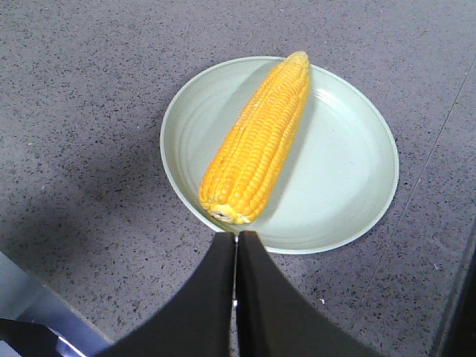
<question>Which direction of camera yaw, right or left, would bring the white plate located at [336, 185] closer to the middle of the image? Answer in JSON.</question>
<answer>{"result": "right"}</answer>
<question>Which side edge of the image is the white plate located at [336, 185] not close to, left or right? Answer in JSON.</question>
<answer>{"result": "left"}</answer>
